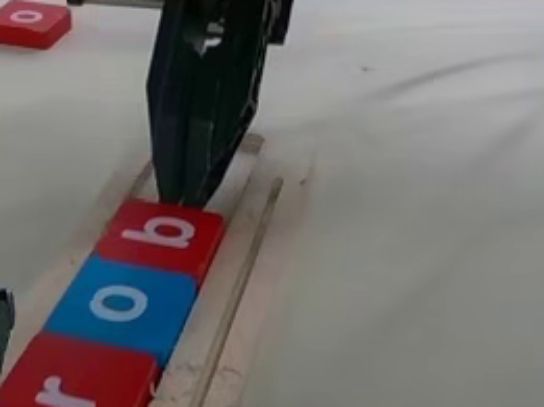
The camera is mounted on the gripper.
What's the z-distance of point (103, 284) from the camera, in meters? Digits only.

0.198

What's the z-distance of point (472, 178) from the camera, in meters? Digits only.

0.280

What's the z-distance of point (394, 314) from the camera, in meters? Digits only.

0.216

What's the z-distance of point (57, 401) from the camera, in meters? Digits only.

0.162

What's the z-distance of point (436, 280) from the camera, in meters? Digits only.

0.231

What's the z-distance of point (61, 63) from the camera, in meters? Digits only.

0.334

